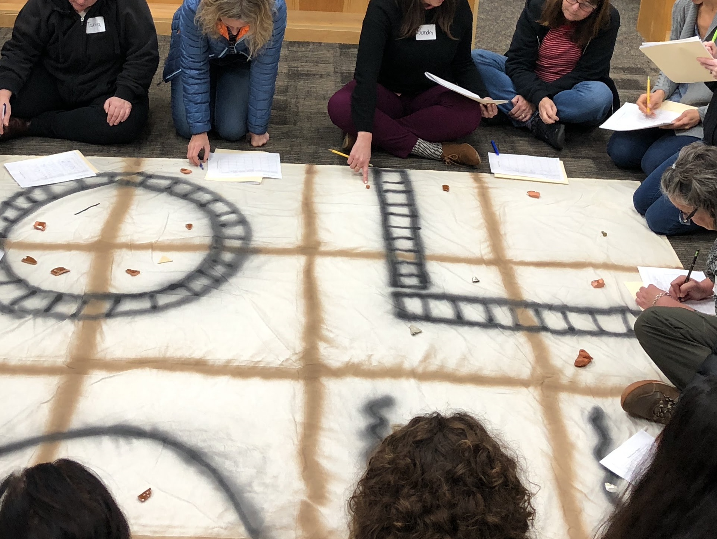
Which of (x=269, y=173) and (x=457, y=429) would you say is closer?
(x=457, y=429)

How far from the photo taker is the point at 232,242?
311cm

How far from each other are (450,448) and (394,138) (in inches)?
100

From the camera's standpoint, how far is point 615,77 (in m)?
4.62

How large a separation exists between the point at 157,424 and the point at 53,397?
0.94ft

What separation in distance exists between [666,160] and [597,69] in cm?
61

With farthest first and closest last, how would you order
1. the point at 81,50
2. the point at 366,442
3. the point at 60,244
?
the point at 81,50, the point at 60,244, the point at 366,442

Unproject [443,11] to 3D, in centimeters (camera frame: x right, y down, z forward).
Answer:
(32, -98, 358)

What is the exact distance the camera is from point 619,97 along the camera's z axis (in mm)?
4333

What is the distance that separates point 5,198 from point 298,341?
1258 millimetres

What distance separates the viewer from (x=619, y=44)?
505 cm

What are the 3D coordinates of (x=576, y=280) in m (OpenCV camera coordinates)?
(0.70, 0.03, 3.04)

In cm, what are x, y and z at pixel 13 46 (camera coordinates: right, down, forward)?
(-128, -83, 362)

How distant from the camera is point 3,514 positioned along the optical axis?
4.14 feet

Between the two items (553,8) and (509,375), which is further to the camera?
(553,8)

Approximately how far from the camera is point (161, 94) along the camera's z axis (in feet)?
13.8

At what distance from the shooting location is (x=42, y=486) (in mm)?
1277

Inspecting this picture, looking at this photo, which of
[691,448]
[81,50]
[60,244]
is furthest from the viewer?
[81,50]

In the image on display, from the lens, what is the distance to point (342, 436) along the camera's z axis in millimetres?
2352

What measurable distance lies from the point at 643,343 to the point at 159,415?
1292 mm

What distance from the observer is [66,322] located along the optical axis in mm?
2705

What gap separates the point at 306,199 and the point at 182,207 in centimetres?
43
